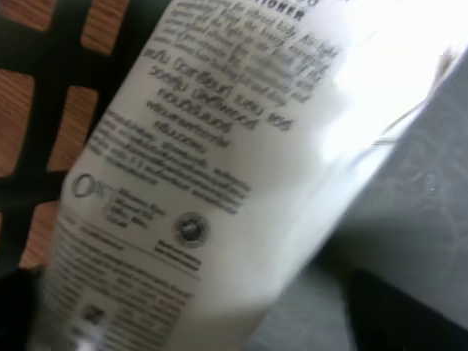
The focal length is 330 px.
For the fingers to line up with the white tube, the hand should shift 0.5 centimetres right.
